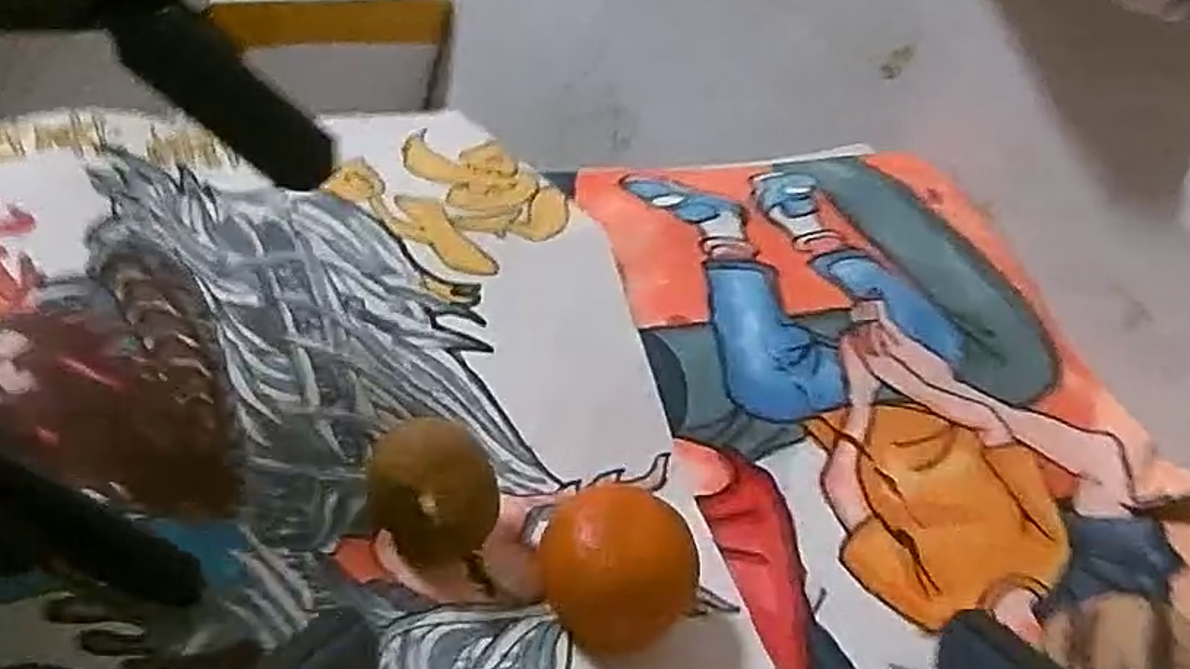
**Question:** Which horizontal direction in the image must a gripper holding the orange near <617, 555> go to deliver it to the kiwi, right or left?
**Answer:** left

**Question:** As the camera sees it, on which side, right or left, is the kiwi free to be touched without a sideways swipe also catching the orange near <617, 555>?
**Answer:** left

